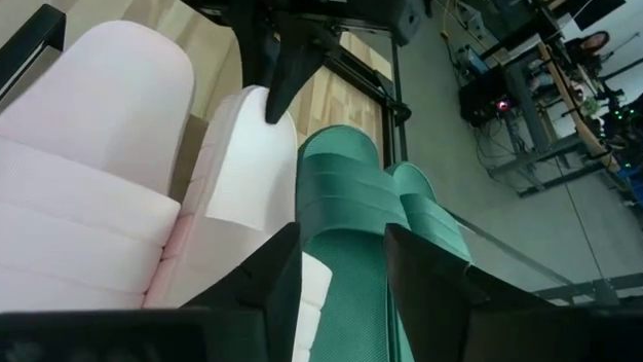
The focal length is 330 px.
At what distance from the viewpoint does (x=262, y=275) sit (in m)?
0.07

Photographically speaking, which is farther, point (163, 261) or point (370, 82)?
point (370, 82)

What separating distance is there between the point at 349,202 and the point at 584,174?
3852mm

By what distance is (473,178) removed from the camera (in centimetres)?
296.1

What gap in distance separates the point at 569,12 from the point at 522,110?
1.19 meters

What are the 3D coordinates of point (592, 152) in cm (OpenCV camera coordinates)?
(233.9, -24.4, 287.4)

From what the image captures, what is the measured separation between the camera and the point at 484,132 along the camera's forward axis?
138.71 inches

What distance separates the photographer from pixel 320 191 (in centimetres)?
25.2

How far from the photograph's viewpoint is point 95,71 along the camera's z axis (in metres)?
0.19

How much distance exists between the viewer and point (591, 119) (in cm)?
291.7

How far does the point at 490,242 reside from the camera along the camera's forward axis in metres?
2.67

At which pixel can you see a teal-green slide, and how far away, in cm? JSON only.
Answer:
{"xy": [347, 238], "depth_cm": 28.1}

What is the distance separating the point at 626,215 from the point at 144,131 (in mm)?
7095

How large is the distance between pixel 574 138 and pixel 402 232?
11.493 ft

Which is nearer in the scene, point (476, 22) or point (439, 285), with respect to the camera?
point (439, 285)

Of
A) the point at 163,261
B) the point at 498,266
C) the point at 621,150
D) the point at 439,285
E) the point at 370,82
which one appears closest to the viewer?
the point at 439,285

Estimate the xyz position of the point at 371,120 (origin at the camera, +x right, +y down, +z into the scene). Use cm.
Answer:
(10.4, -12.7, 70.5)

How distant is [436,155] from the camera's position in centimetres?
272.1
